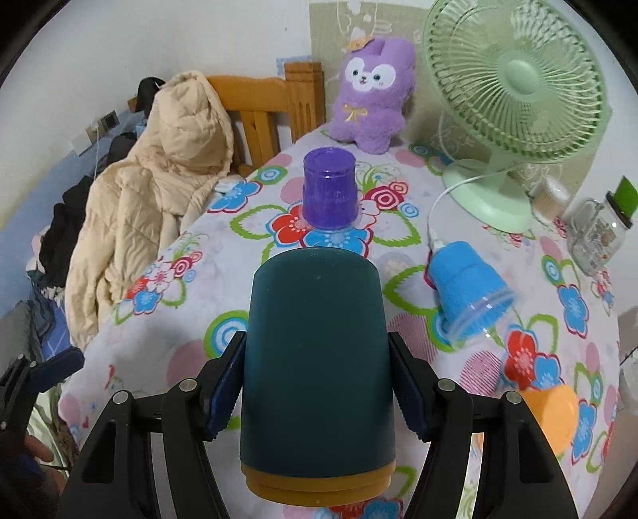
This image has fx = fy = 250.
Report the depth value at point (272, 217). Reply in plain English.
Close to 29.8 cm.
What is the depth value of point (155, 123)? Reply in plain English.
That's 41.7 cm.
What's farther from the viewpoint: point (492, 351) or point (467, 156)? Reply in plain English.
Point (467, 156) lies farther out.
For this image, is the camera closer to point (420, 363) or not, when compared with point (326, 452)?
No.
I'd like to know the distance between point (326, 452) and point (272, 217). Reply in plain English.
The distance is about 27.2 cm.
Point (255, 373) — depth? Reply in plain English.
Estimated at 8.7 cm.
